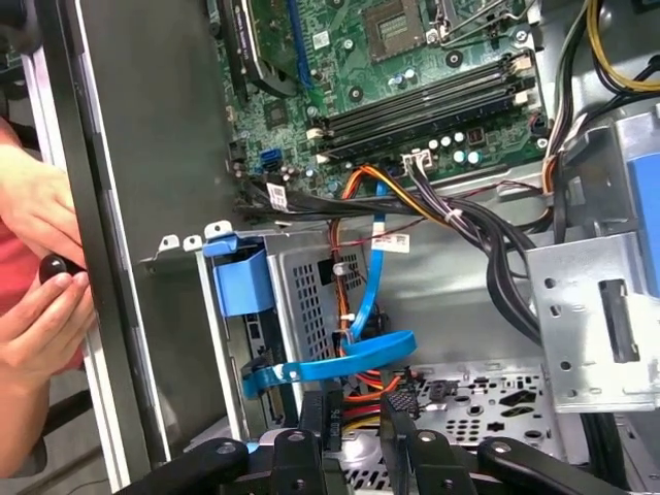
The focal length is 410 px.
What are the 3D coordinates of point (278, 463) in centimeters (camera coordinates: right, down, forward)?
(-1.2, 5.1, 9.8)

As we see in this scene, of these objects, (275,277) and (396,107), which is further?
(396,107)

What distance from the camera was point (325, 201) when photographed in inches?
10.33

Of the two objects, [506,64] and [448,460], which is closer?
[448,460]

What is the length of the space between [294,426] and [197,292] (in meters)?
0.132

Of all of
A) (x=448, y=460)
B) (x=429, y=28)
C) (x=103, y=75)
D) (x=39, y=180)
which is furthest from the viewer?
(x=39, y=180)

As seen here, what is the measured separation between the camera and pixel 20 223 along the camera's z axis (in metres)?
0.437

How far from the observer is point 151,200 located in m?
0.256

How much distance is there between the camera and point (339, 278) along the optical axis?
0.900 ft

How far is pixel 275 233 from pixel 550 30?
22.9 centimetres

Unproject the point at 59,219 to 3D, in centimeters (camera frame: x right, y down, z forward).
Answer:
(-28.8, -3.5, 43.5)

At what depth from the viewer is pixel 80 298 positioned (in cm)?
43.6

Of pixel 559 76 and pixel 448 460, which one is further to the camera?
pixel 559 76

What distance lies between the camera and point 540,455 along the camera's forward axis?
0.339 feet

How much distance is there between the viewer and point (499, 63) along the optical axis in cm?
26.9

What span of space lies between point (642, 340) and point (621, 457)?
54mm

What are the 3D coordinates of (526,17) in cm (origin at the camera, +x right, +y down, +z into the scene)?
(13.1, -15.5, 26.7)

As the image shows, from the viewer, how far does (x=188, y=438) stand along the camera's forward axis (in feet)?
0.781

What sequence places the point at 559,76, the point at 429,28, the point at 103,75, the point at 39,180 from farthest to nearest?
the point at 39,180, the point at 429,28, the point at 559,76, the point at 103,75

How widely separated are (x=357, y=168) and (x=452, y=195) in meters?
0.071

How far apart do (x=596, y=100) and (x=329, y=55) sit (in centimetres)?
19.3

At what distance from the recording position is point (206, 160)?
1.076 feet

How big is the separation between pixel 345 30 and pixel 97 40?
17.7cm
